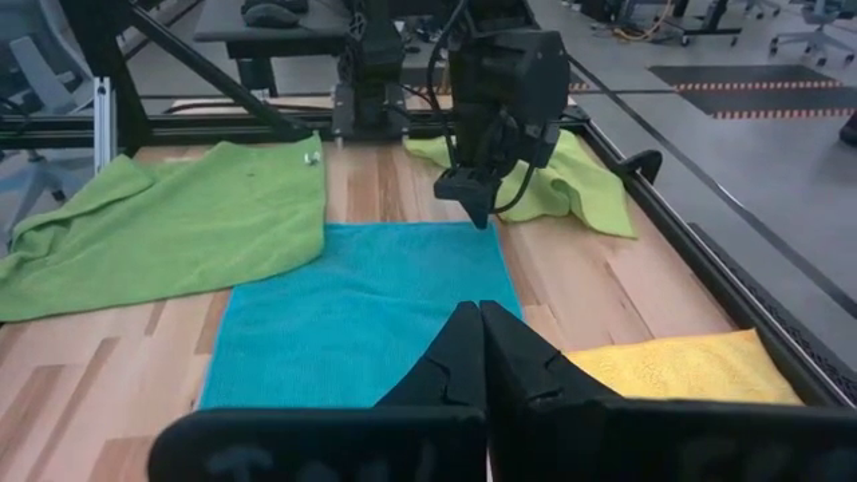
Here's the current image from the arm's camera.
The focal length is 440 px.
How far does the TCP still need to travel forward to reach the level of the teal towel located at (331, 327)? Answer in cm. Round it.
27 centimeters
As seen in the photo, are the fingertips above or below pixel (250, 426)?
above
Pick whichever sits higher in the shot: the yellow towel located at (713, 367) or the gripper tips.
the gripper tips
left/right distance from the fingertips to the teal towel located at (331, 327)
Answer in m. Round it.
0.11 meters to the left
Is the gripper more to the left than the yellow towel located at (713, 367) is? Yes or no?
yes
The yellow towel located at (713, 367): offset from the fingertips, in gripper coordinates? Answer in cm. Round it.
25 centimeters to the right, 19 centimeters down, 24 centimeters forward
